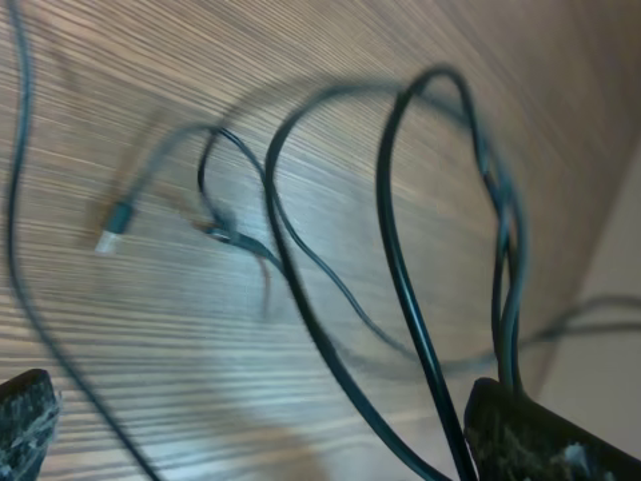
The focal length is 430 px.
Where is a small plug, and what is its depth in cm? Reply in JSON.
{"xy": [124, 211], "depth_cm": 23.8}
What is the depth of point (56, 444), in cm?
25.2
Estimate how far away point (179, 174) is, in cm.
25.2
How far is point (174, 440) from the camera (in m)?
0.304
